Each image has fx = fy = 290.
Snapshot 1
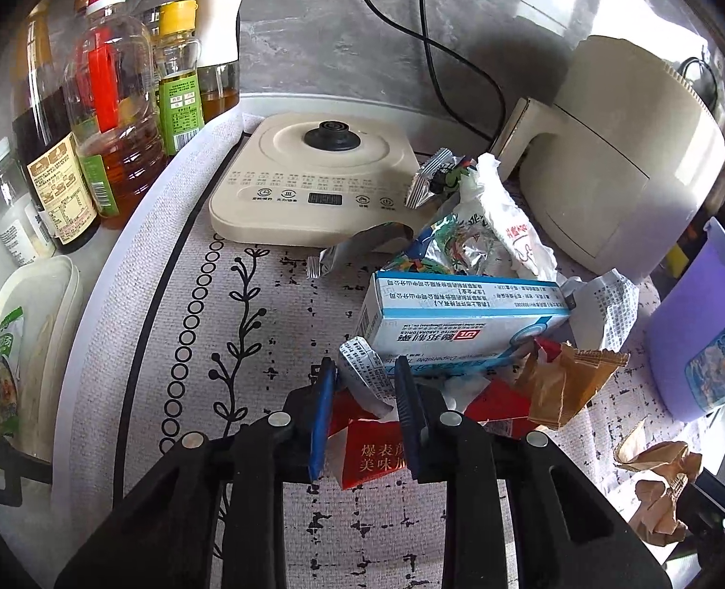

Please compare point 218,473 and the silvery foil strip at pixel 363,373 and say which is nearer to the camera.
point 218,473

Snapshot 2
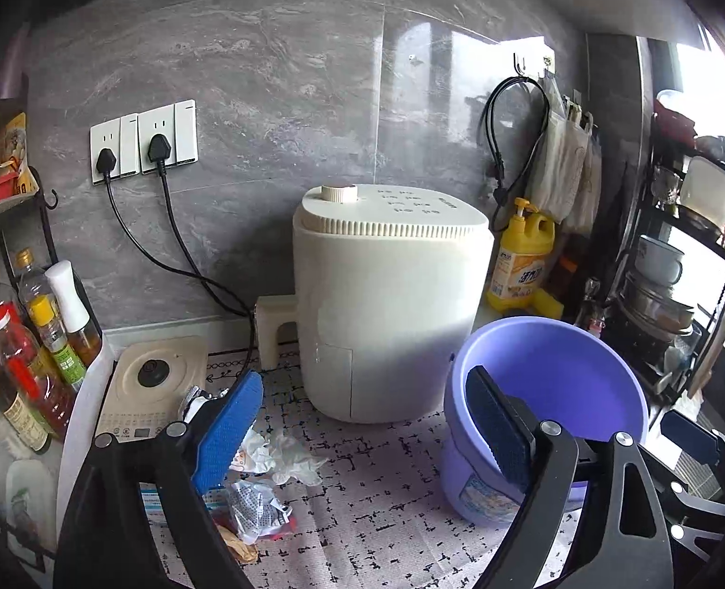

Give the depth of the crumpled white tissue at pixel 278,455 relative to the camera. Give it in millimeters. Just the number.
273

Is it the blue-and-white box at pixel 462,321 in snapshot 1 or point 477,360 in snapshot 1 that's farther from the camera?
point 477,360 in snapshot 1

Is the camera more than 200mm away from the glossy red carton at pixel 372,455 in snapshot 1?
No

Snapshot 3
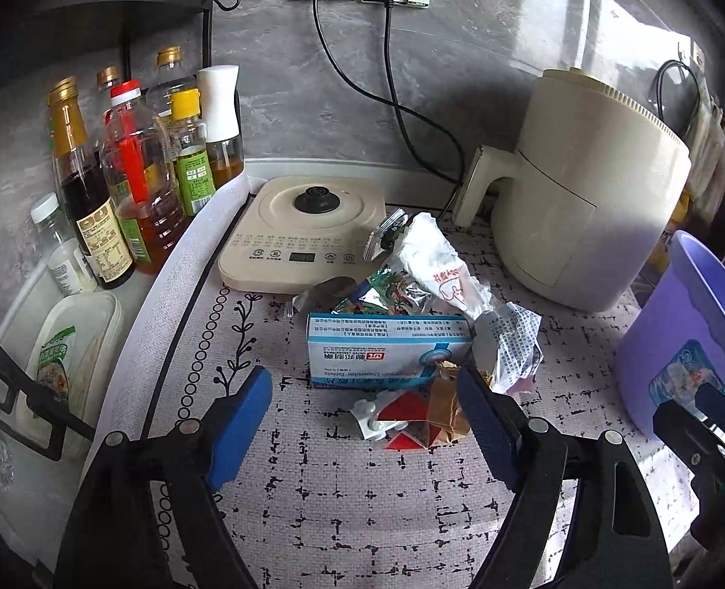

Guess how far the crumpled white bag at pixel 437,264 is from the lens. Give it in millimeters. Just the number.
228

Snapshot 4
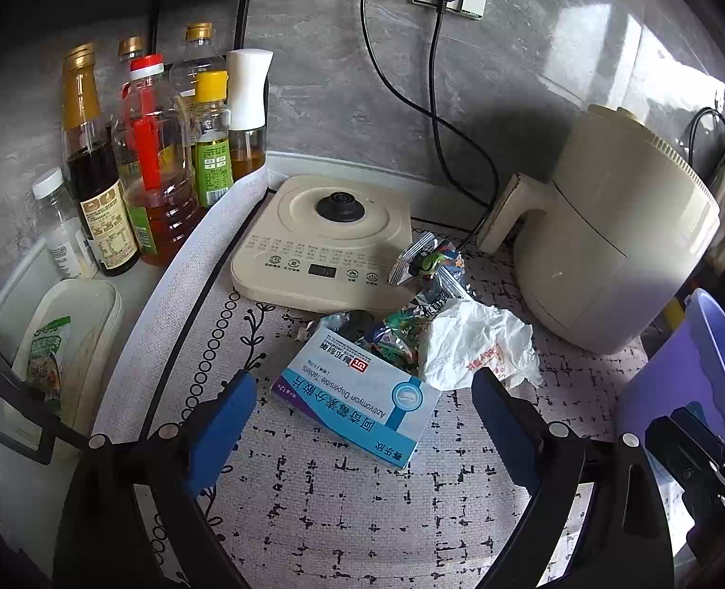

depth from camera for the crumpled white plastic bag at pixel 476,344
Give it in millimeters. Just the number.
207

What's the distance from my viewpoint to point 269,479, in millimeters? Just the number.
155

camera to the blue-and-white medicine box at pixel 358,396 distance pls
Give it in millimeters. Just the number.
185

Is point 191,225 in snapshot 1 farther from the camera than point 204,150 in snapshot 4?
No

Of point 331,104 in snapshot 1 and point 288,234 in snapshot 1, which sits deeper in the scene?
point 331,104 in snapshot 1

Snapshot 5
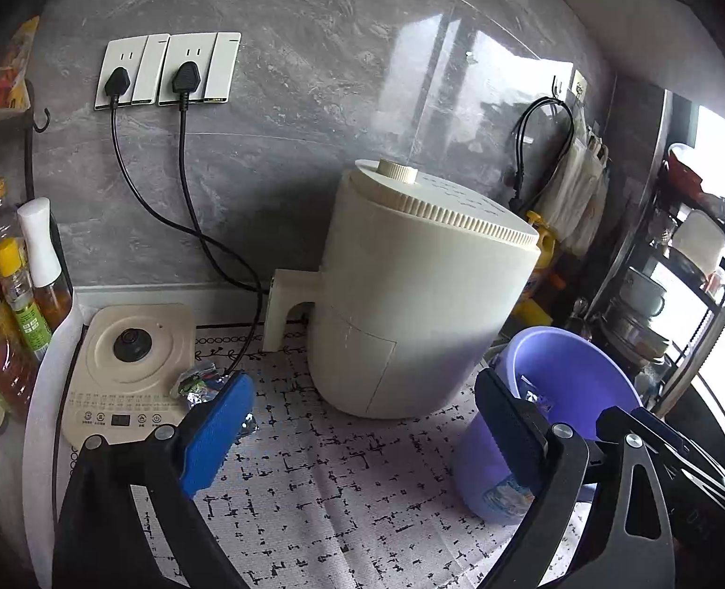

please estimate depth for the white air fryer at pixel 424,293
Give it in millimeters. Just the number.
222

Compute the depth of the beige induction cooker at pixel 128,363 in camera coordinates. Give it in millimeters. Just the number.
251

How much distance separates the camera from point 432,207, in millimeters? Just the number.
192

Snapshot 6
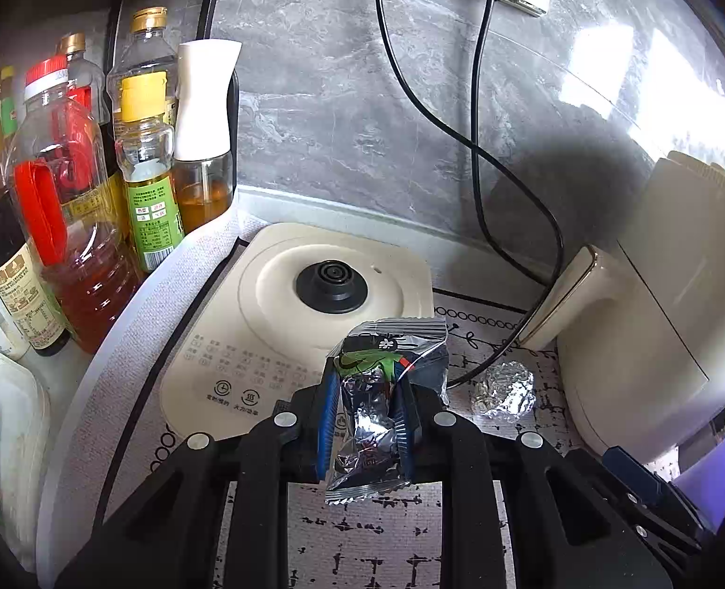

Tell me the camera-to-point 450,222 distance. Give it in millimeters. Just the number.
281

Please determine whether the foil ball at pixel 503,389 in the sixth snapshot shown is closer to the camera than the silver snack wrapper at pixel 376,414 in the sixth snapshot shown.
No

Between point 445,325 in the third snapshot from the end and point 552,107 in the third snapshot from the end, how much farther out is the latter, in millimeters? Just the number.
72

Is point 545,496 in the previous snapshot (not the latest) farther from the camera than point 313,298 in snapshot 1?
No

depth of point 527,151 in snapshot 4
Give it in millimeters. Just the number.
331

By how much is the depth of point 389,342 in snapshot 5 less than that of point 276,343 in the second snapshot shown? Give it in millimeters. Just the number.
121

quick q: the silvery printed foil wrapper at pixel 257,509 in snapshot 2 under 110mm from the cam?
No

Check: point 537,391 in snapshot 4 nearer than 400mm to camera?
Yes

